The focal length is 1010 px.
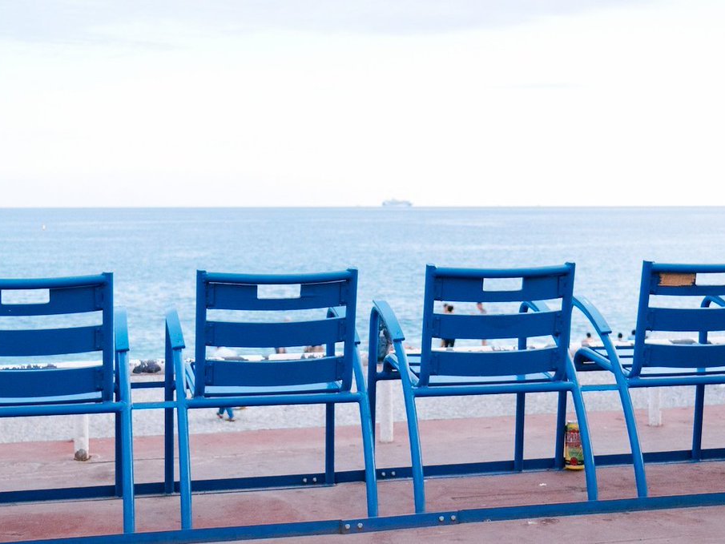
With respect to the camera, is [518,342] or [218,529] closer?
[218,529]

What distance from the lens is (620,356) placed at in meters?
4.73

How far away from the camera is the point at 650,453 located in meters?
4.81

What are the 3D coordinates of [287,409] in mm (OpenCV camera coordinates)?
(-899, 1645, 12025)

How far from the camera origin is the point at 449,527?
3.71 m

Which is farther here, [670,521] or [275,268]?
[275,268]

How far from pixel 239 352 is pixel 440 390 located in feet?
54.8

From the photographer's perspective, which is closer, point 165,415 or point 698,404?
point 165,415

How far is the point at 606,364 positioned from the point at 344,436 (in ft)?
6.73

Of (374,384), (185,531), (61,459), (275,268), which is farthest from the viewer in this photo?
(275,268)

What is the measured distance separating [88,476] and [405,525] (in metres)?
1.83

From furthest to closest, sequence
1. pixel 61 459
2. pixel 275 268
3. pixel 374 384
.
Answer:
pixel 275 268 > pixel 61 459 > pixel 374 384

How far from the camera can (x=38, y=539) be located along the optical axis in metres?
3.60

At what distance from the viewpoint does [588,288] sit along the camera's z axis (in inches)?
2299

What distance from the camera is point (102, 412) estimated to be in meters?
3.59

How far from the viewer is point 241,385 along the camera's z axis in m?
3.80

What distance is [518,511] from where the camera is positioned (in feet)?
12.5

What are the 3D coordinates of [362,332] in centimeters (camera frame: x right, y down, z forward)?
(0, 244, 4038)

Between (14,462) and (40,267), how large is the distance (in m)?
73.7

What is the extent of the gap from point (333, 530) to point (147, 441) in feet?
7.57

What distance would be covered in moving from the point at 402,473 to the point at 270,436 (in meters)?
1.35

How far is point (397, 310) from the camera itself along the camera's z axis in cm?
4932

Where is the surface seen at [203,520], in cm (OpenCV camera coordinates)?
(-62, 97, 392)
